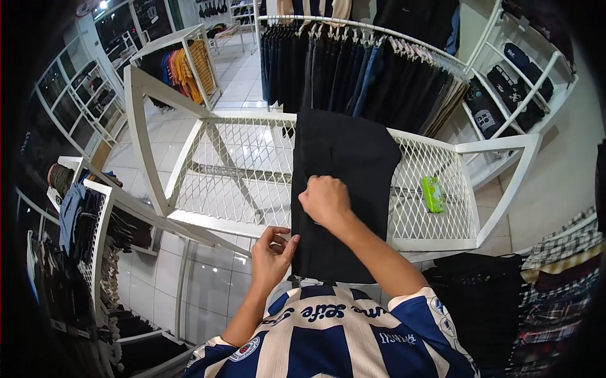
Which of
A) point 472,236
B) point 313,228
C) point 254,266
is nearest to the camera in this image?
point 254,266

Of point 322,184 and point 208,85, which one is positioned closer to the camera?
point 322,184

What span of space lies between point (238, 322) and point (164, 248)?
5.234ft

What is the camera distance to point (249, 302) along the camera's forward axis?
0.318 metres

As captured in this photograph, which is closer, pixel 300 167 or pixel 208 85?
pixel 300 167

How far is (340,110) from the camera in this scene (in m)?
1.369

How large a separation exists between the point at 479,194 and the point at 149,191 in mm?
2913

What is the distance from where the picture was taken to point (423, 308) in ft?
0.828

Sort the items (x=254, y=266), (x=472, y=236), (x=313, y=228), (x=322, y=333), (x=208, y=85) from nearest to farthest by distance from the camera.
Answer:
(x=322, y=333) → (x=254, y=266) → (x=313, y=228) → (x=472, y=236) → (x=208, y=85)

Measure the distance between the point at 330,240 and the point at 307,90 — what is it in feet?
3.785

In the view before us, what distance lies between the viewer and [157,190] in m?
0.384

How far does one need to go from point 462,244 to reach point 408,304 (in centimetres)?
32.2

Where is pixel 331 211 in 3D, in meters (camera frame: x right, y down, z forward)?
(0.031, 0.042, 0.339)

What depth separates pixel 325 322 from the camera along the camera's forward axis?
0.901ft

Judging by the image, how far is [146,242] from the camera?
1.153 metres

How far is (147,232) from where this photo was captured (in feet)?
3.858

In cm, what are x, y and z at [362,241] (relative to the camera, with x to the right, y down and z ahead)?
(8.4, 9.4, 32.1)

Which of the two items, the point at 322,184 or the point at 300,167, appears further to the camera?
the point at 300,167

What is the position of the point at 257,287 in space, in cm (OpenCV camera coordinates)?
(-10.8, 19.1, 32.7)

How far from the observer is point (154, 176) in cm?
36.8

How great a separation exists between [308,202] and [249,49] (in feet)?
12.627

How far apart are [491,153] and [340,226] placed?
1756mm

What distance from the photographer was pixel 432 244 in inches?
17.03
